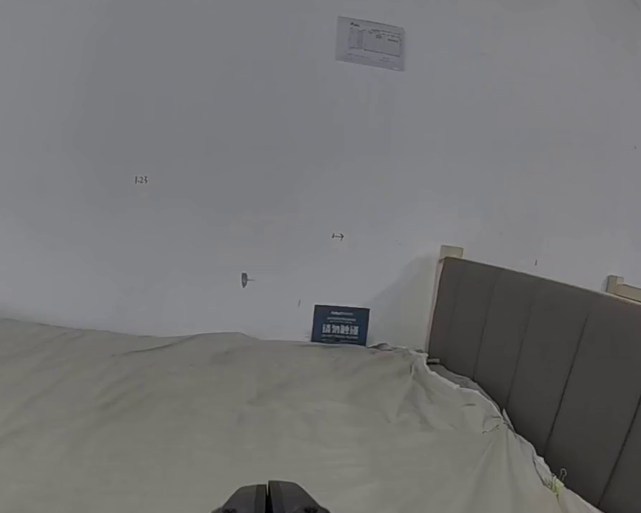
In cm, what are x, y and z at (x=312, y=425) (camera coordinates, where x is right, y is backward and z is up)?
(-1.0, -66.3, -29.2)

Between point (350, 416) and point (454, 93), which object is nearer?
point (350, 416)

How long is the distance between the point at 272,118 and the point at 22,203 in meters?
0.847

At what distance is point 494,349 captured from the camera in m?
0.821

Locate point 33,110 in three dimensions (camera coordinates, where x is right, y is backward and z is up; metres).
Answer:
(-0.905, -1.056, 0.513)

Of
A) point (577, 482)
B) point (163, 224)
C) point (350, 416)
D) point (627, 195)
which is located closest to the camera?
point (577, 482)

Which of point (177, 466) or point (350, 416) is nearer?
point (177, 466)

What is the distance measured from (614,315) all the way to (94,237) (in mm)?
1295

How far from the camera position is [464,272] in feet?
3.384

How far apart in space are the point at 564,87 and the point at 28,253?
1.987m

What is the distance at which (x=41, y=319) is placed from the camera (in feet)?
3.624

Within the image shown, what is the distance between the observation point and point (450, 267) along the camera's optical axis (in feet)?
3.694

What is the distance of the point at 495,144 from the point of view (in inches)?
50.95

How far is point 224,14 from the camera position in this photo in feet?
3.699

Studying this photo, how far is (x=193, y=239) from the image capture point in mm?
1174

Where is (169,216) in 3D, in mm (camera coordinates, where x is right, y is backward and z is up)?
(-448, -1157, 127)

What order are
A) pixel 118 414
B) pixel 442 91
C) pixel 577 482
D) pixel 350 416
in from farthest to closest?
pixel 442 91 > pixel 350 416 > pixel 118 414 > pixel 577 482

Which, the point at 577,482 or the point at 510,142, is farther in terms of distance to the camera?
the point at 510,142

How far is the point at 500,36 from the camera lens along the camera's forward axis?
126.3 cm

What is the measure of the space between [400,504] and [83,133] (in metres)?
1.274

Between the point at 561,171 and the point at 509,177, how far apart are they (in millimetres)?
246

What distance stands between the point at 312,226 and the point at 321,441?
727 millimetres

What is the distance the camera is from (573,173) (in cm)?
135.2
